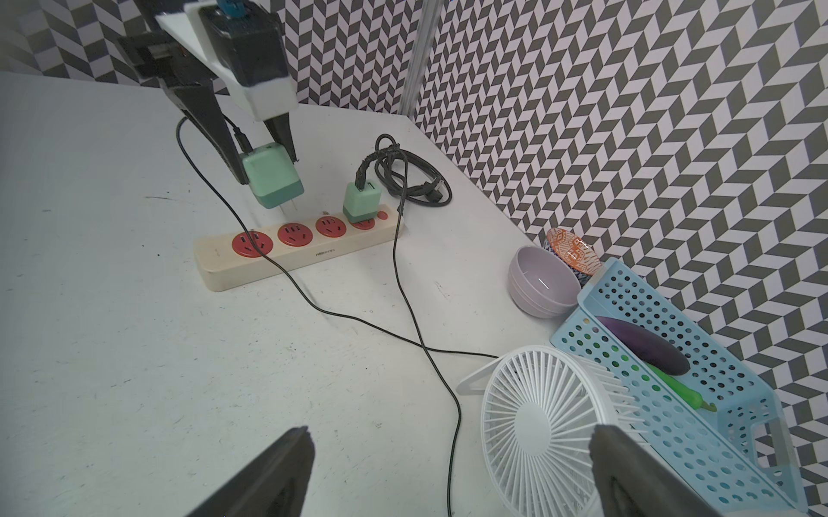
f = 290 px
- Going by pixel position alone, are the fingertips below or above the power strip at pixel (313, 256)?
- Below.
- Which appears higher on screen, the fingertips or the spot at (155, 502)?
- The fingertips.
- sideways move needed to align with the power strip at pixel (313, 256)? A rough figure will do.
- 6 inches left.
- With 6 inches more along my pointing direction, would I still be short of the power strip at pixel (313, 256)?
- Yes.
